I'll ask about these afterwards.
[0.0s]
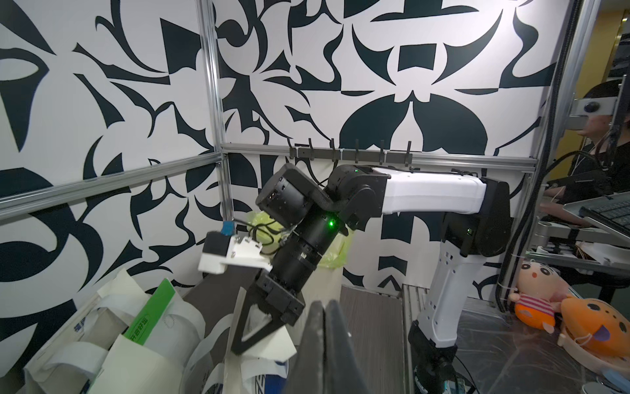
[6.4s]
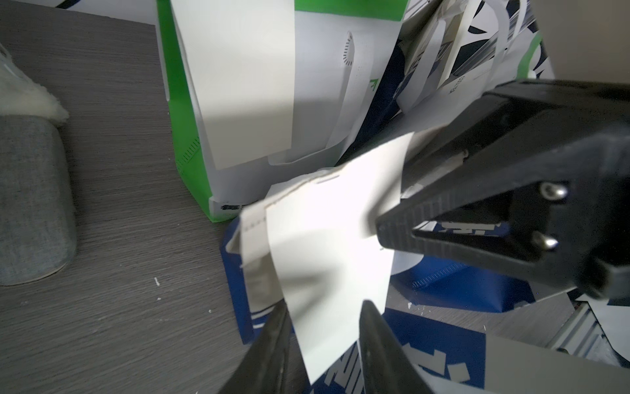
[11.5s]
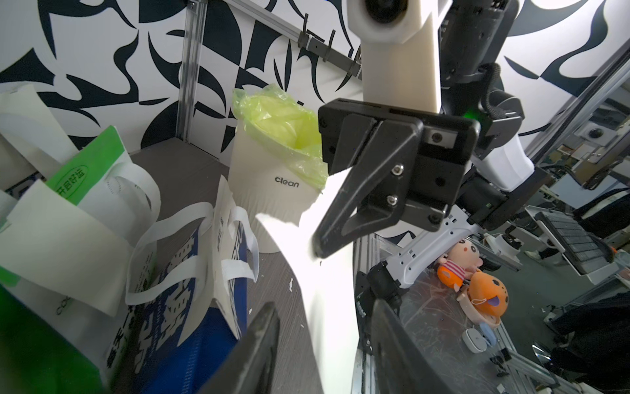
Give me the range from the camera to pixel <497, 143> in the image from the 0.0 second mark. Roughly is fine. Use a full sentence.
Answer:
Relative to the camera, pixel <497, 143> in the image from the 0.0 second mark sits at a depth of 61 cm.
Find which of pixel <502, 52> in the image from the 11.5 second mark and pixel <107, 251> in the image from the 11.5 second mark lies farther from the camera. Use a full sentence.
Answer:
Between pixel <107, 251> in the image from the 11.5 second mark and pixel <502, 52> in the image from the 11.5 second mark, the one that lies farther from the camera is pixel <502, 52> in the image from the 11.5 second mark.
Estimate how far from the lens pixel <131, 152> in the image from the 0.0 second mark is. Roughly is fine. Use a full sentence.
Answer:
Seen from the camera, pixel <131, 152> in the image from the 0.0 second mark lies at a depth of 57 cm.
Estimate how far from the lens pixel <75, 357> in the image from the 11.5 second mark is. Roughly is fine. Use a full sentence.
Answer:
By my estimate, pixel <75, 357> in the image from the 11.5 second mark is 23 cm from the camera.
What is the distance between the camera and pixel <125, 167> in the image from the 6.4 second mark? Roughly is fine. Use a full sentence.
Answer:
By my estimate, pixel <125, 167> in the image from the 6.4 second mark is 27 cm from the camera.
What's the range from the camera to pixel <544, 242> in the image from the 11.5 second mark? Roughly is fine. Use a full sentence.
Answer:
Relative to the camera, pixel <544, 242> in the image from the 11.5 second mark sits at a depth of 67 cm.
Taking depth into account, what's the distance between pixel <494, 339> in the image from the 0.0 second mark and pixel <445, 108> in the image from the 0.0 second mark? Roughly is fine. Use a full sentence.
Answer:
Measured in 3D, the distance from pixel <494, 339> in the image from the 0.0 second mark to pixel <445, 108> in the image from the 0.0 second mark is 61 cm.
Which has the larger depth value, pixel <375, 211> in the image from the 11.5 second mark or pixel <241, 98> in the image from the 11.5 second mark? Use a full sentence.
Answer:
Seen from the camera, of pixel <375, 211> in the image from the 11.5 second mark and pixel <241, 98> in the image from the 11.5 second mark the further one is pixel <241, 98> in the image from the 11.5 second mark.
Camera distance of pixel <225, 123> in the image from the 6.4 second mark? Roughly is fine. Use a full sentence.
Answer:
The camera is separated from pixel <225, 123> in the image from the 6.4 second mark by 14 cm.
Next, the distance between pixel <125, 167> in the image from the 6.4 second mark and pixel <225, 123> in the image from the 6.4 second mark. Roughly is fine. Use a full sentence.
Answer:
The distance of pixel <125, 167> in the image from the 6.4 second mark from pixel <225, 123> in the image from the 6.4 second mark is about 22 cm.
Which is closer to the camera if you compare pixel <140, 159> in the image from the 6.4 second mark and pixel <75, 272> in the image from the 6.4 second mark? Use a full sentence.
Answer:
Of pixel <140, 159> in the image from the 6.4 second mark and pixel <75, 272> in the image from the 6.4 second mark, nearest the camera position is pixel <75, 272> in the image from the 6.4 second mark.
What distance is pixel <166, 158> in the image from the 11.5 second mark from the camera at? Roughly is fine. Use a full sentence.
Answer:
Pixel <166, 158> in the image from the 11.5 second mark appears at a camera distance of 69 cm.
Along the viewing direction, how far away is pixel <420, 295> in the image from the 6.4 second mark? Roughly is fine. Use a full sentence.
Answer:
Relative to the camera, pixel <420, 295> in the image from the 6.4 second mark sits at a depth of 33 cm.
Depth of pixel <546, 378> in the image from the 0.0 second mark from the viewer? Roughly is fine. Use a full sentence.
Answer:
Pixel <546, 378> in the image from the 0.0 second mark appears at a camera distance of 51 cm.
